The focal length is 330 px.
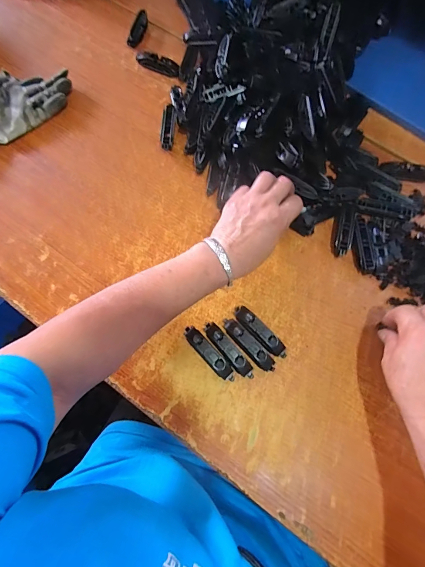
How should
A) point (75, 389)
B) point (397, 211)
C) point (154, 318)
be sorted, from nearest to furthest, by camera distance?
point (75, 389)
point (154, 318)
point (397, 211)

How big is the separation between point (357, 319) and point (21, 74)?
25.26 inches

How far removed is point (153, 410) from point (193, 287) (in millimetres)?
157

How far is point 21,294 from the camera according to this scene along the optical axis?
0.422 metres

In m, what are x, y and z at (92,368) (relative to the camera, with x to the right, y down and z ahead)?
(-0.115, 0.081, 0.310)

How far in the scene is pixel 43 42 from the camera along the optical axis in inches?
21.79

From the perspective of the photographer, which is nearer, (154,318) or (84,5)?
(154,318)

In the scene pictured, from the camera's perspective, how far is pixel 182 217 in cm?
46.2

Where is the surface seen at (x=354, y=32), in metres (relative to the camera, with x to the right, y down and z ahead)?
(0.227, -0.399, 0.518)

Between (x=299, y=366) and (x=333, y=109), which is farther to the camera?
(x=333, y=109)

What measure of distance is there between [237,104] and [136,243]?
24.2 cm

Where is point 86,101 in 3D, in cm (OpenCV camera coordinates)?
(-20.2, -29.1, 52.0)

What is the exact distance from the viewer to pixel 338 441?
37.3 centimetres

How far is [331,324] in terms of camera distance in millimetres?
415

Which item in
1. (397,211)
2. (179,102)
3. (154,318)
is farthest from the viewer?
(179,102)

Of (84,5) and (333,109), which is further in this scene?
(84,5)

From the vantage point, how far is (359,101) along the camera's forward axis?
1.671ft

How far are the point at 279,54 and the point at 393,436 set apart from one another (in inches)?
21.42

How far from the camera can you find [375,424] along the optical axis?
0.379 m

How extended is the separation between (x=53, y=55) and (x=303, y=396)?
0.661 m

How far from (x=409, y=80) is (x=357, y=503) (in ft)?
1.983

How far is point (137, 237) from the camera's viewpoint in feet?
1.474

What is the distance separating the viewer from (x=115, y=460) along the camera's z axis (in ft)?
1.386
